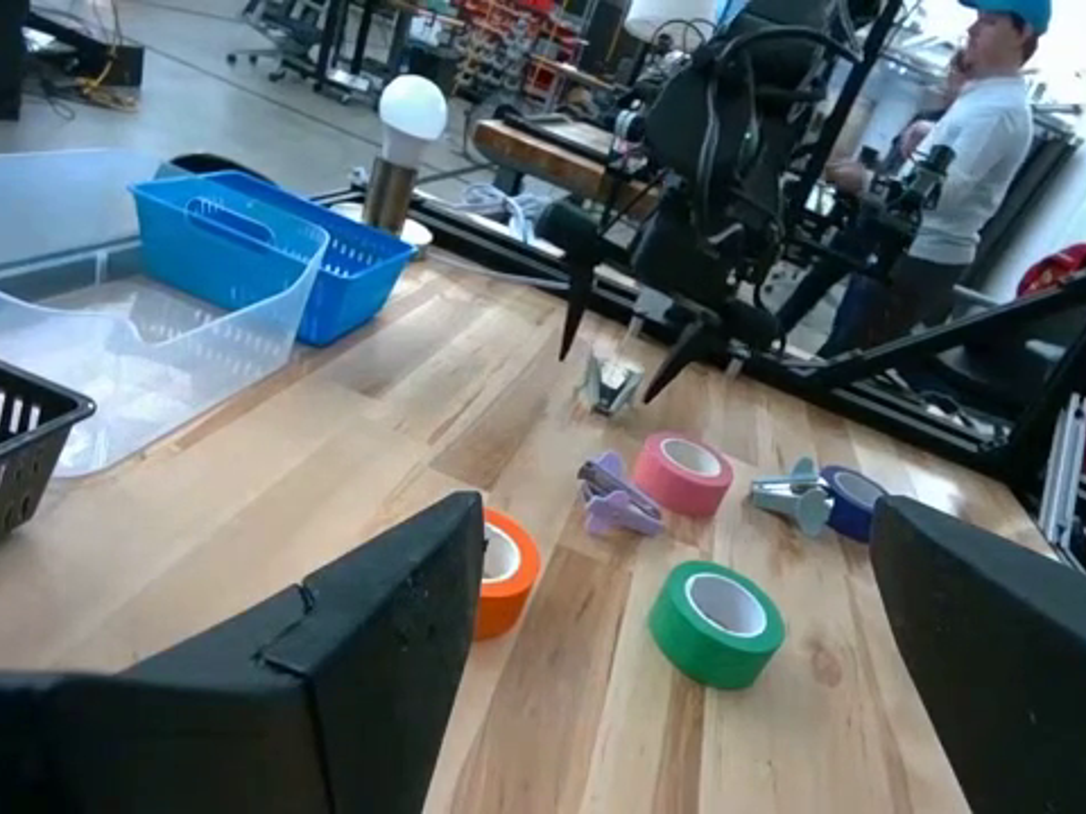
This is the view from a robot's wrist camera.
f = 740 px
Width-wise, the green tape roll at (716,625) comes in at 2.3 inches.
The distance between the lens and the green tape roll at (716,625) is 13.4 inches.
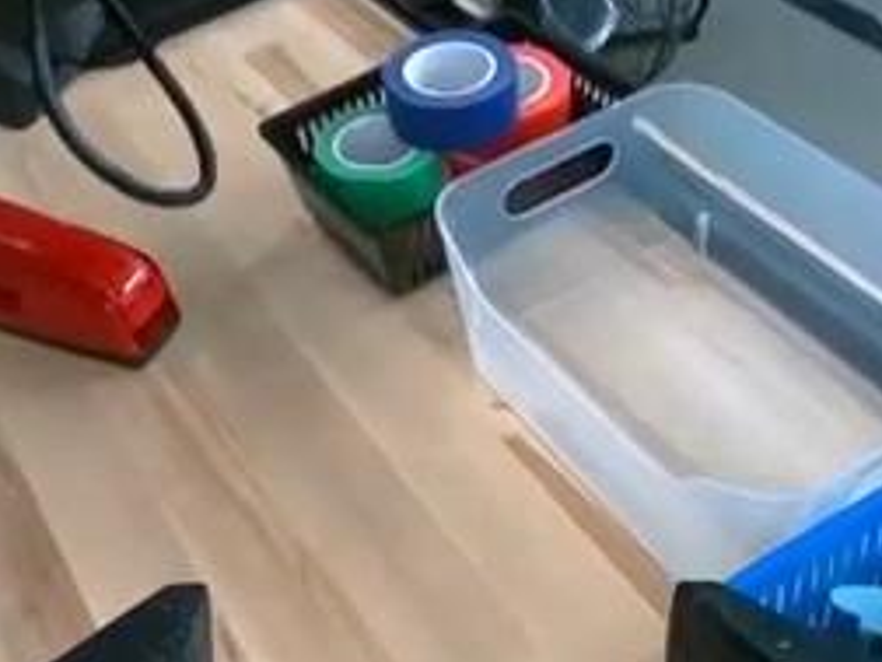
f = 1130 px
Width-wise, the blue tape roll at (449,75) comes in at 2.4 inches.
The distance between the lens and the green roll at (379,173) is 20.4 inches.
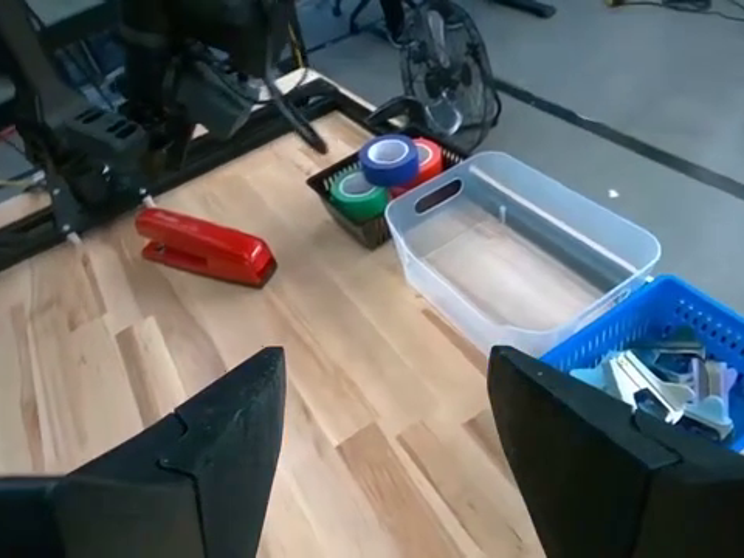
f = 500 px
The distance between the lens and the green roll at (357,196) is 20.9 inches.
